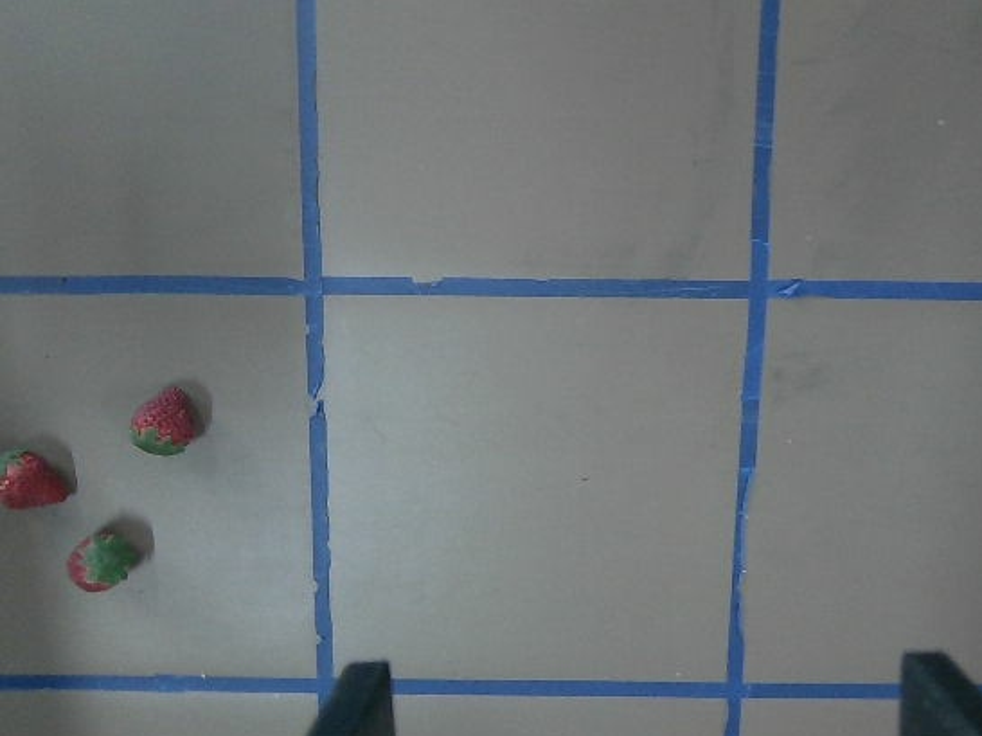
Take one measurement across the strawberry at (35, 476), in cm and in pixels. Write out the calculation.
Actual size ~ 2.9 cm
Edge pixels: (35, 454), (35, 506)
Size in the image = 506 - 454 = 52 px
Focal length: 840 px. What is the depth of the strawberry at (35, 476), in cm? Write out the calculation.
Distance = focal length * actual size / size in the image = 840 * 2.9 / 52 = 46.8 cm
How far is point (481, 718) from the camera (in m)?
0.499
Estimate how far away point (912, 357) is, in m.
0.465
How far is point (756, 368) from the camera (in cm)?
46.6
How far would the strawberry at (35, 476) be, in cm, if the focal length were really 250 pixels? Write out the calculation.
Distance = focal length * actual size / size in the image = 250 * 2.9 / 52 = 13.9 cm
